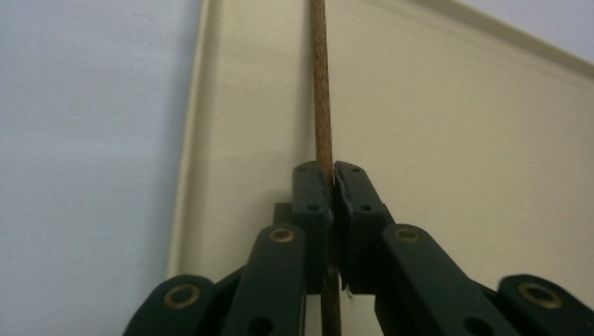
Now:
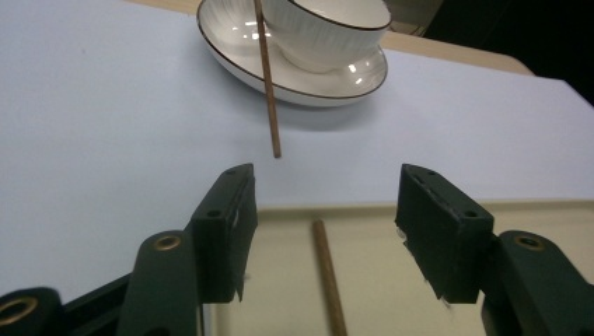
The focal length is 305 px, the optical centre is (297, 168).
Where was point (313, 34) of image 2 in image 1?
out of view
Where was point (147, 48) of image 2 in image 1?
out of view
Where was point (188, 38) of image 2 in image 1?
out of view
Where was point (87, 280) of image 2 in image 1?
out of view
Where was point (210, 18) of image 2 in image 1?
out of view
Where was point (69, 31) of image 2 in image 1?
out of view
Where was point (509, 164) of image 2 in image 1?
[529, 25]
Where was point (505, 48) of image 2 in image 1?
out of view
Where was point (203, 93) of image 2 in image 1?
out of view
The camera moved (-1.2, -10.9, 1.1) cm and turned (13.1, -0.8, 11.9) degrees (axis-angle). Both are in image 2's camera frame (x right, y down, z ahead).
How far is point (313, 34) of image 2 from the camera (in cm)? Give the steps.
Match in image 1: out of view, so can't triangulate
Estimated depth ≈ 23.5 cm
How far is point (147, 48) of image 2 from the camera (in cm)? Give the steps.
Match in image 1: out of view, so can't triangulate
Estimated depth ≈ 26.1 cm
